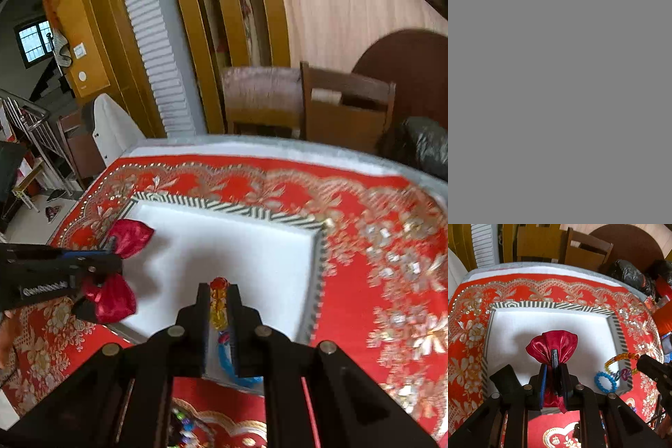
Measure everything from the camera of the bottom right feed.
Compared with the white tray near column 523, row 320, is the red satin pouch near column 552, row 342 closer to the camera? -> Yes.
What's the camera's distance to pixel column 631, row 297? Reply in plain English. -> Close to 16.0 inches.
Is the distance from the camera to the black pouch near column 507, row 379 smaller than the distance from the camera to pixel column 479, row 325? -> Yes.
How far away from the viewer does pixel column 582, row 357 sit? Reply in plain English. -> That's 9.3 inches.
